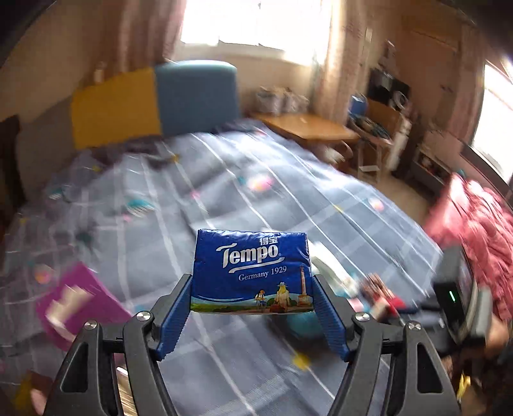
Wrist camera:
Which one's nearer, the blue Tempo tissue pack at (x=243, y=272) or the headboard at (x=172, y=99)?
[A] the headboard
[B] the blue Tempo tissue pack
B
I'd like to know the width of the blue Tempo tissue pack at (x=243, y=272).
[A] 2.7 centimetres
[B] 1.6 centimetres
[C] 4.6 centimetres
C
